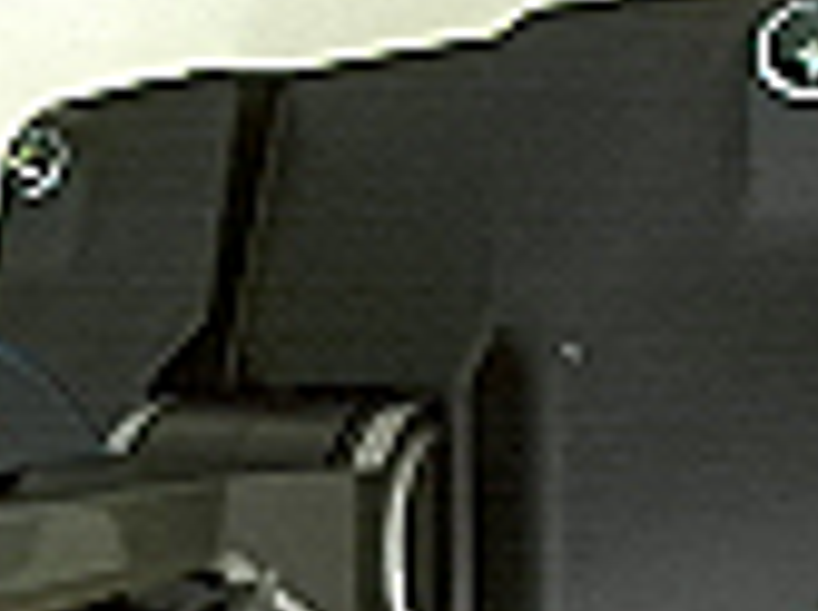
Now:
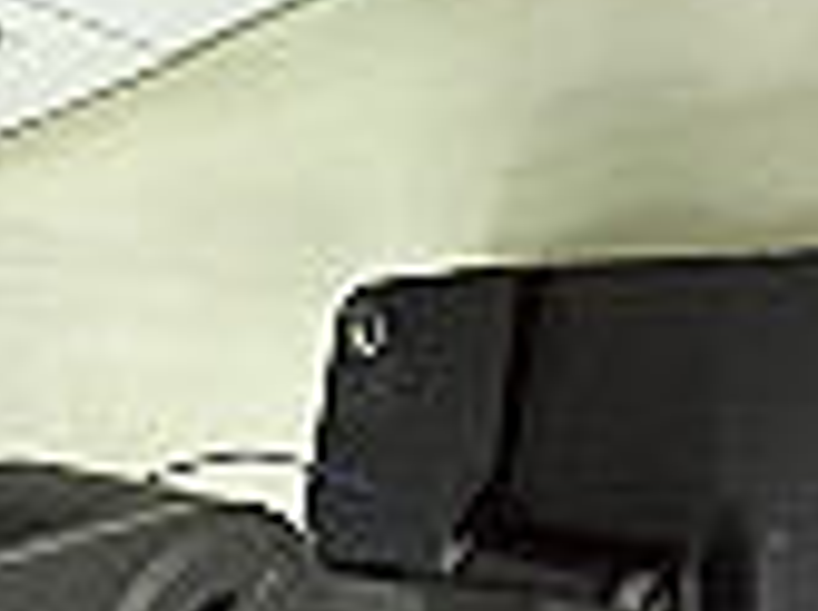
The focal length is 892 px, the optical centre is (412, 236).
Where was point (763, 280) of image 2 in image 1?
[552, 35]
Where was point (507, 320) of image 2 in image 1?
[228, 131]
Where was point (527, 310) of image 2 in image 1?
[258, 117]
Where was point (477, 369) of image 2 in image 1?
[186, 191]
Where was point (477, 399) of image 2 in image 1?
[186, 228]
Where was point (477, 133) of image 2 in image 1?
out of view
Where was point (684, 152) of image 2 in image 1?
out of view
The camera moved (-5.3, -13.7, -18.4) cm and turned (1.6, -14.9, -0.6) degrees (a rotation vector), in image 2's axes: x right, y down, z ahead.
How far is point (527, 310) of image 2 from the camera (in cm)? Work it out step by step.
In image 1: (258, 117)
Lens distortion: small
Without the rotation = (258, 117) rotated by (-1.6, 14.9, 0.6) degrees = (493, 143)
Shift in y = 143 - 310 = -167 px
Pixels from centre = 143 - 236 = -93 px
Depth = (focal length * move down - pixels from centre * move ahead) / shift = (892 * (-13.7) - (-93) * (-18.4)) / (-167) = (-12220.4 - 1711.2) / (-167) = -13931.6 / (-167) = 83.4 cm
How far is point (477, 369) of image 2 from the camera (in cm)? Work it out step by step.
In image 1: (186, 191)
Lens distortion: small
Without the rotation = (186, 191) rotated by (-1.6, 14.9, 0.6) degrees = (423, 216)
Shift in y = 216 - 369 = -153 px
Pixels from centre = 216 - 236 = -20 px
Depth = (focal length * move down - pixels from centre * move ahead) / shift = (892 * (-13.7) - (-20) * (-18.4)) / (-153) = (-12220.4 - 368) / (-153) = -12588.4 / (-153) = 82.3 cm
